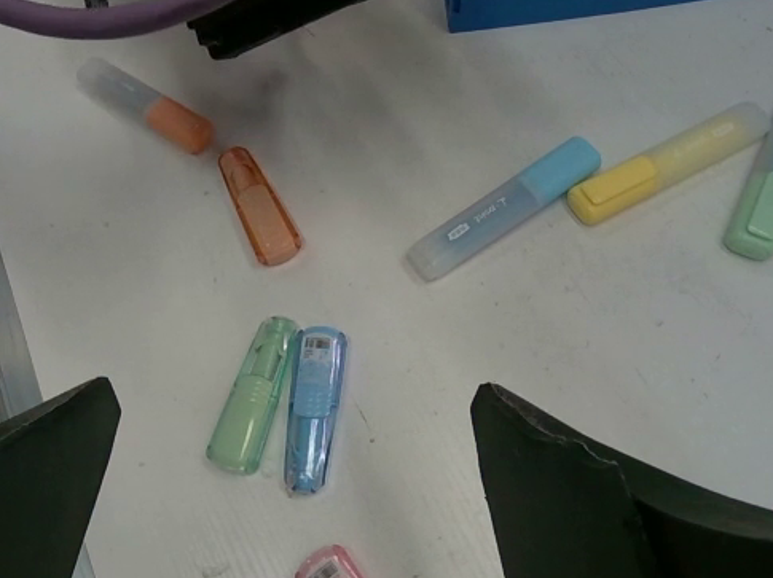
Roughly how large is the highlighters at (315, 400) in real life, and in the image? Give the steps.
Real span ≈ 8.5 cm
Edge pixels: (307, 494), (322, 327)
Apparent span = √((322 − 307)² + (494 − 327)²) = 168 px
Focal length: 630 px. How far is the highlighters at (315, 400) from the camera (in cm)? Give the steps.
Distance from the camera = focal length × real span / apparent span = 630 × 8.5 / 168 = 31.9 cm
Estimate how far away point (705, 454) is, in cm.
29.0
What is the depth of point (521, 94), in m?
0.382
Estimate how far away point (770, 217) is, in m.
0.315
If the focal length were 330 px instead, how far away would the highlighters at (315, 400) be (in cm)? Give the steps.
Distance from the camera = focal length × real span / apparent span = 330 × 8.5 / 168 = 16.7 cm
